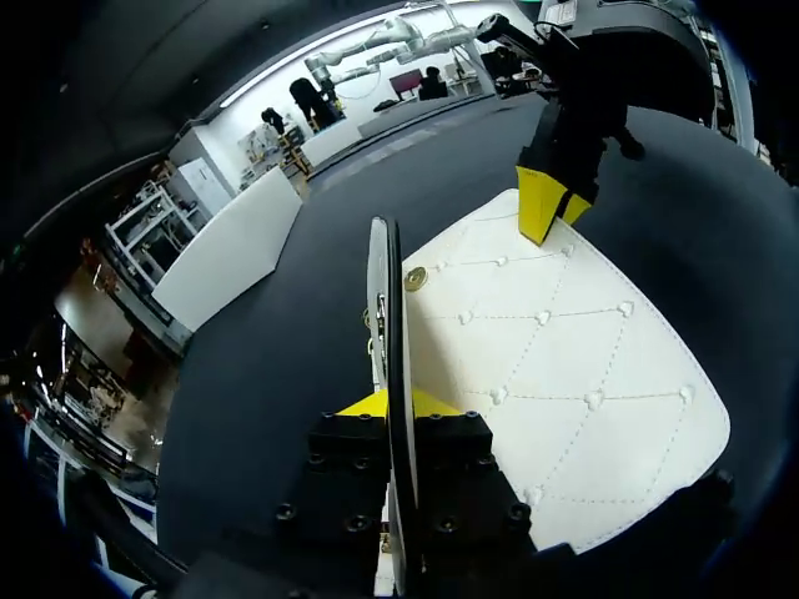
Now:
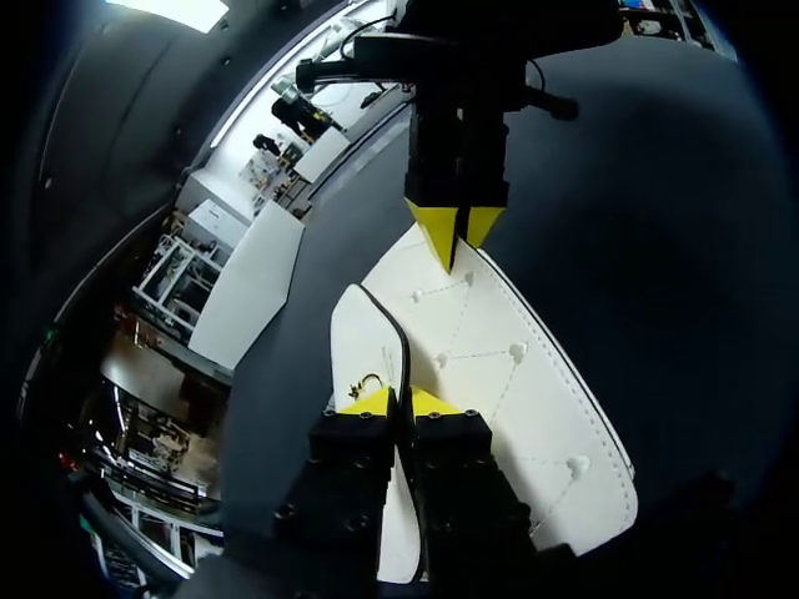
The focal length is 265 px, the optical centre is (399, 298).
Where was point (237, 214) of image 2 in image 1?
[225, 181]
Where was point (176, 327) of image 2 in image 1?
[137, 278]
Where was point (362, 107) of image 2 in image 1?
[375, 111]
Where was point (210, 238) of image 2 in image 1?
[192, 198]
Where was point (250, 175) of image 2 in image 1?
[248, 146]
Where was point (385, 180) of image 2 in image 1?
[408, 175]
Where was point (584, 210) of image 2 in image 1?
[621, 241]
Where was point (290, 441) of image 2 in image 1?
[264, 421]
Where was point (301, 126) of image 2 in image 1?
[312, 112]
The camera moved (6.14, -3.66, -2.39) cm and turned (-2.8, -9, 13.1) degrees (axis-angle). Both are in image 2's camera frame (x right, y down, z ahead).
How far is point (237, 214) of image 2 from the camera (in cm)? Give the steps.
Same point in image 1: (225, 181)
Lens distortion: too large to triangulate
Estimated depth ≈ 458.7 cm
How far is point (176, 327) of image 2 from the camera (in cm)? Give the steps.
Same point in image 1: (137, 278)
Lens distortion: too large to triangulate
Estimated depth ≈ 227.9 cm
